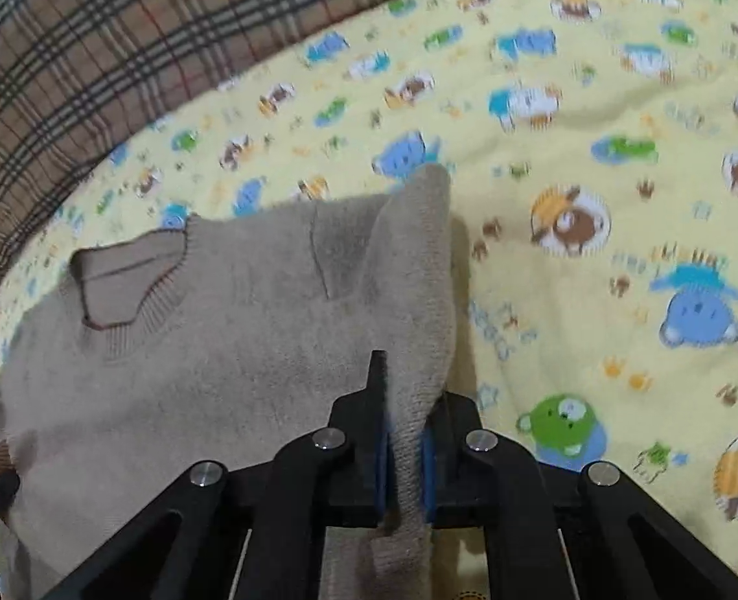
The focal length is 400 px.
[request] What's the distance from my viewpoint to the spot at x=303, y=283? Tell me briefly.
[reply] That's 17.9 cm.
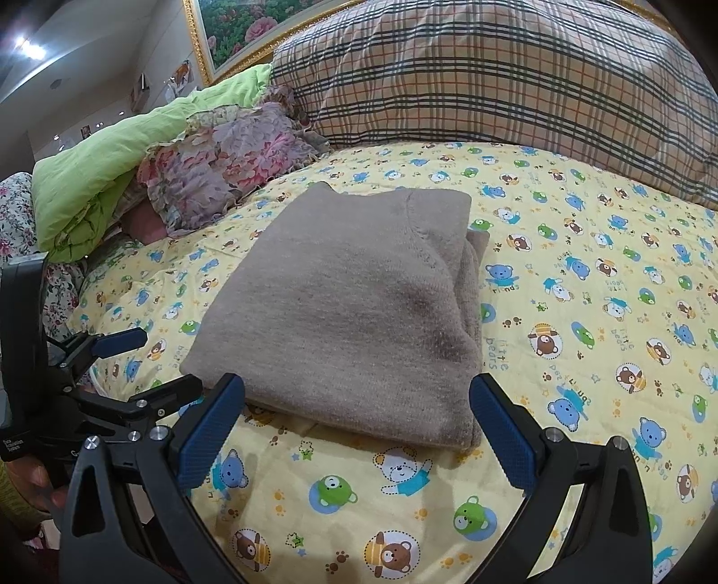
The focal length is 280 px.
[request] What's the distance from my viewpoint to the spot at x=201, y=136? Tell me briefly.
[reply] That's 47.0 cm.
